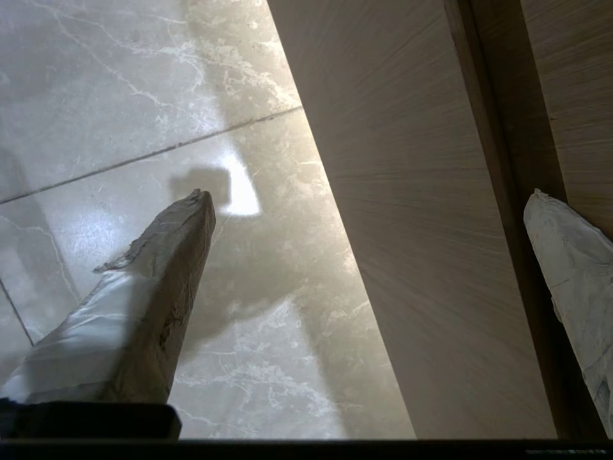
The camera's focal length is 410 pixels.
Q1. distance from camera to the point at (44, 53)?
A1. 0.542 meters

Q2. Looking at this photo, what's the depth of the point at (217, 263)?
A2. 0.602 meters

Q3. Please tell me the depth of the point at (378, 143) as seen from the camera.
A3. 0.217 meters

